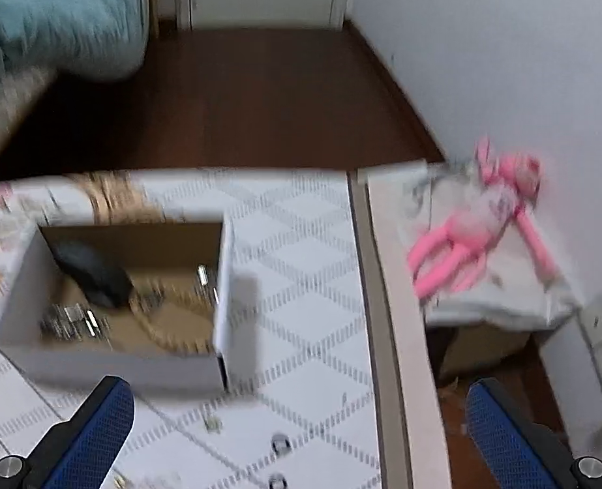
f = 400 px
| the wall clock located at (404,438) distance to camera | Not found. |
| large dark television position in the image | Not visible. |
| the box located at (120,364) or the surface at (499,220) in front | The box located at (120,364). |
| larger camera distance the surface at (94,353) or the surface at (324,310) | The surface at (324,310). |
